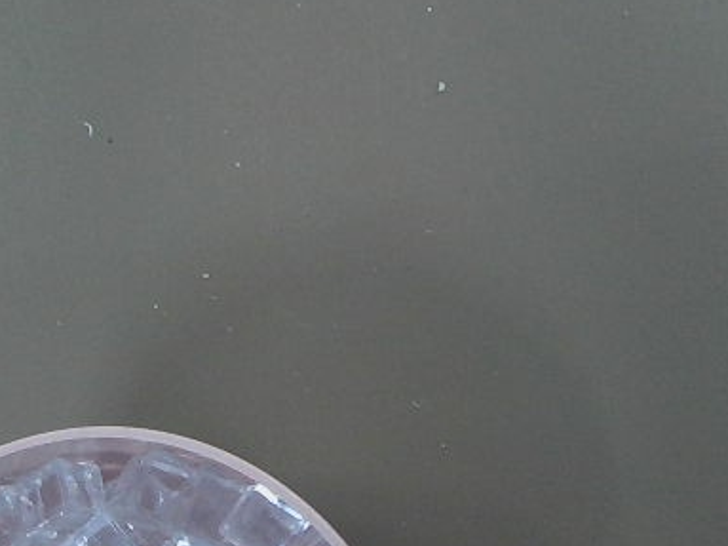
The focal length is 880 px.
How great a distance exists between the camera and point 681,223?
356 mm

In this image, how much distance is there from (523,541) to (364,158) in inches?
6.57

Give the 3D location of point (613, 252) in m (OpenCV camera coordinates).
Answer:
(0.100, -0.008, 0.358)

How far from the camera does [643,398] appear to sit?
34.9 cm

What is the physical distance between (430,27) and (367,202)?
0.262 ft

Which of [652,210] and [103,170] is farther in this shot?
[103,170]

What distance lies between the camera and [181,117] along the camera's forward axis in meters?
0.38

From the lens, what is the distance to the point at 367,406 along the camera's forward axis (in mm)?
359

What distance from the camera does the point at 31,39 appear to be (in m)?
0.39

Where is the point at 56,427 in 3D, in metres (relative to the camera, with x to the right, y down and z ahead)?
(-0.130, 0.065, 0.371)

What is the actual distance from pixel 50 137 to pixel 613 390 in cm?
26.1

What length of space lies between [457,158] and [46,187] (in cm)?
17.9

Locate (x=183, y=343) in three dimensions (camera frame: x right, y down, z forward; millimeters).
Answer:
(-76, 30, 370)

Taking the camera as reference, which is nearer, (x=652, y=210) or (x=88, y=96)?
(x=652, y=210)

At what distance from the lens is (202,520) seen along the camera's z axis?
29.0cm

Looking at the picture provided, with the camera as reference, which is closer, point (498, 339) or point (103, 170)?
point (498, 339)

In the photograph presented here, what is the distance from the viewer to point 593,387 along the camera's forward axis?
1.154ft

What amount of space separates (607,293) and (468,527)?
0.354 feet

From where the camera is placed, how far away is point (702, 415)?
0.35 meters

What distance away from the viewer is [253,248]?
372 mm

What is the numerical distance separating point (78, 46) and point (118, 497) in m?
0.21
